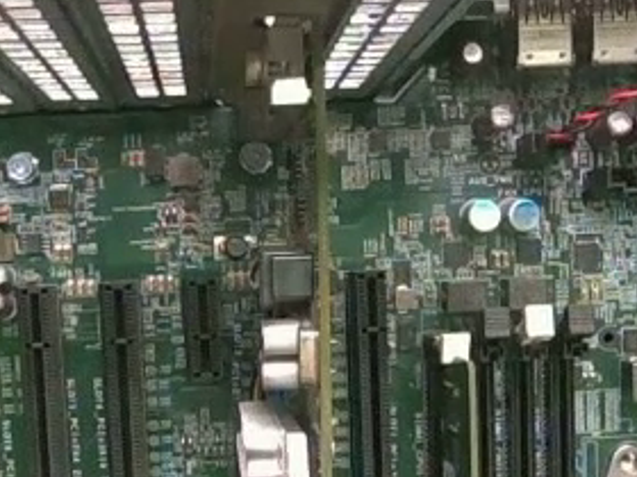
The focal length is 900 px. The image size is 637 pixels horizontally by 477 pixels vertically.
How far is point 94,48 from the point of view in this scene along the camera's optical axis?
163mm

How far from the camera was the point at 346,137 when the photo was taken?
0.231 meters

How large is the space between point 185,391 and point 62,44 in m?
0.099

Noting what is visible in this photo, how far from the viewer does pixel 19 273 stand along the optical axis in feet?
0.721

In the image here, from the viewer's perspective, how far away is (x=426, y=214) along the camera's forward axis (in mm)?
232

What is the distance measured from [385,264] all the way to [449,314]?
0.067ft

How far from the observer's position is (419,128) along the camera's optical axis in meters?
0.233

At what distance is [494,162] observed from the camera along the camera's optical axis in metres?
0.234

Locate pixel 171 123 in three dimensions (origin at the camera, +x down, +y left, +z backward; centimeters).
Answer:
(-2.9, 3.7, -22.6)

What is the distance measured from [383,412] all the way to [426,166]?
0.207 feet

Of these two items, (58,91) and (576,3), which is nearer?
(58,91)

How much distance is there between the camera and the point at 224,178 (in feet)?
0.744

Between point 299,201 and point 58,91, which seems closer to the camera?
point 58,91

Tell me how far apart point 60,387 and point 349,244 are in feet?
0.267

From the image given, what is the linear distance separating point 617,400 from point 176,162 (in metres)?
0.128

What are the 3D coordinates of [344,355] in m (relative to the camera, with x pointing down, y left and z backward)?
(0.030, -0.006, -0.227)

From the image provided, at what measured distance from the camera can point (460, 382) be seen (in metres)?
0.208

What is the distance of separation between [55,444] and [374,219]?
0.099 meters

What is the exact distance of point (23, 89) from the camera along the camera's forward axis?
0.640 ft

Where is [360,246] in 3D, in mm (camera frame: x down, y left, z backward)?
(2, -10, -231)
